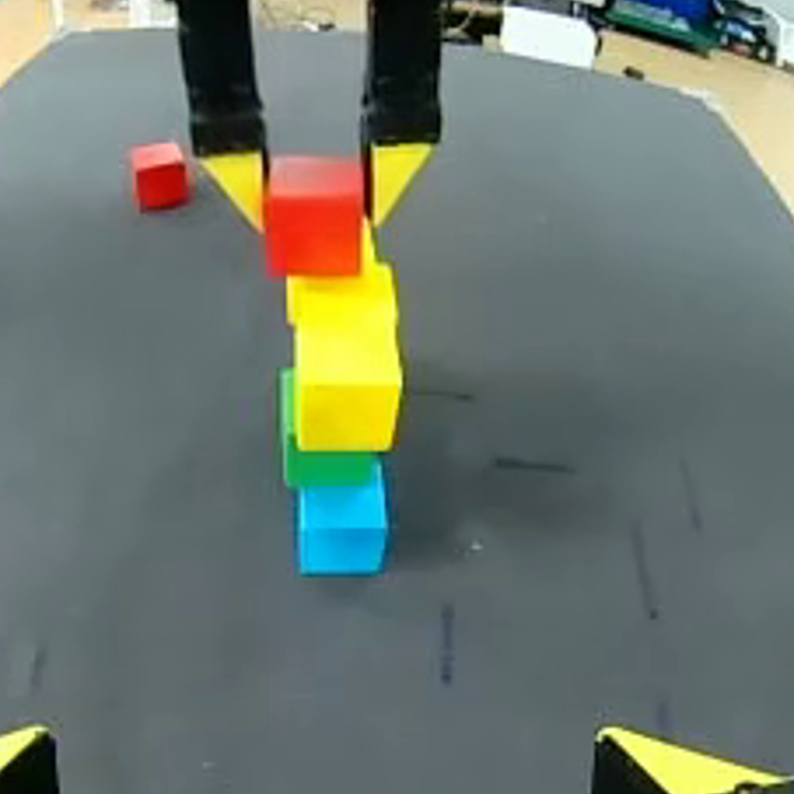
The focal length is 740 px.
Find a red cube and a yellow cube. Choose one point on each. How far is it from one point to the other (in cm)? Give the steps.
Red cube: at (316, 194), depth ≈ 21.4 cm
Yellow cube: at (348, 376), depth ≈ 21.4 cm
Difference in the image plane ≈ 5.8 cm
Depth difference = 21.4 − 21.4 = 0.0 cm
Total distance = √(difference in the image plane² + depth difference²) = √(5.8² + 0.0²) = 5.8 cm
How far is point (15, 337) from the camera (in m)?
0.34
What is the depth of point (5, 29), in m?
2.49
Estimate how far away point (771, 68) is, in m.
2.97
